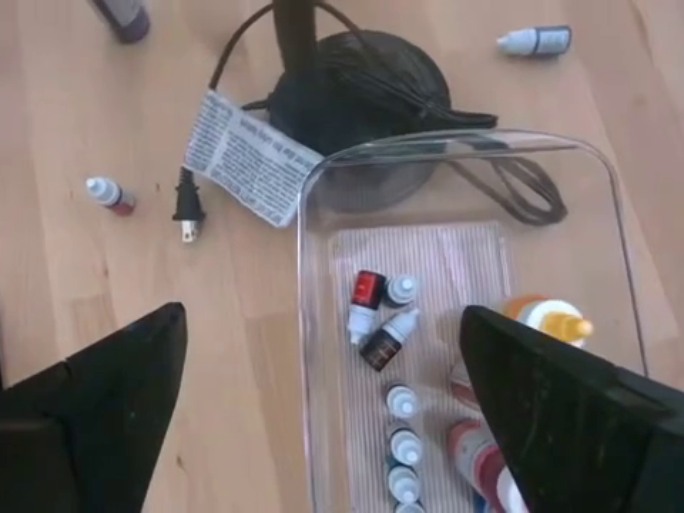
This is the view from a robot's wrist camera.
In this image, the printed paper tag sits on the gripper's left.
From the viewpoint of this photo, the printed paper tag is 12.2 inches away.
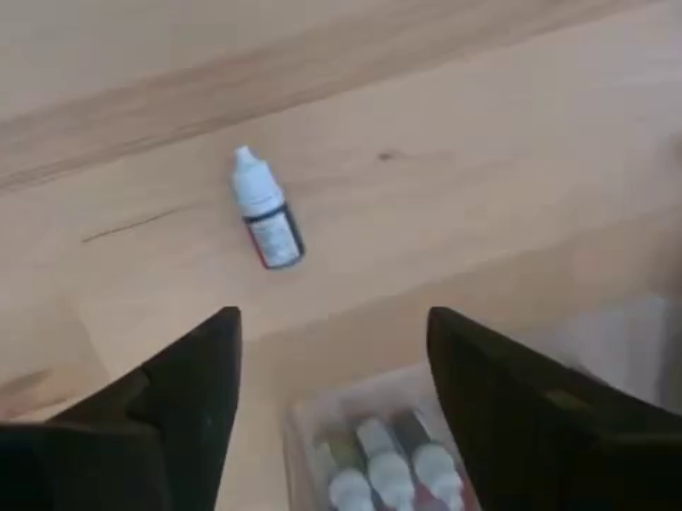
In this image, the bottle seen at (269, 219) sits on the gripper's left.
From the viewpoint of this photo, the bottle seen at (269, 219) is 6.8 inches away.
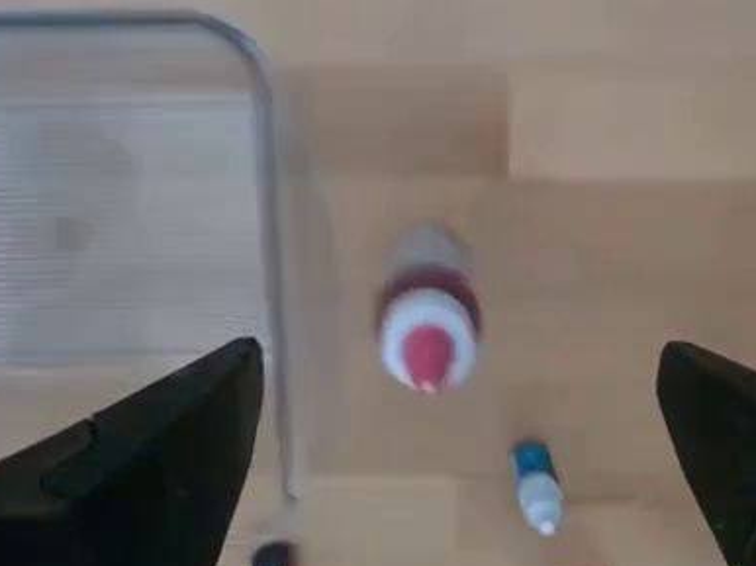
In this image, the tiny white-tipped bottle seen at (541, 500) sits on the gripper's right.
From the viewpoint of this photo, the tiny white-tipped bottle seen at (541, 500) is 10.4 inches away.
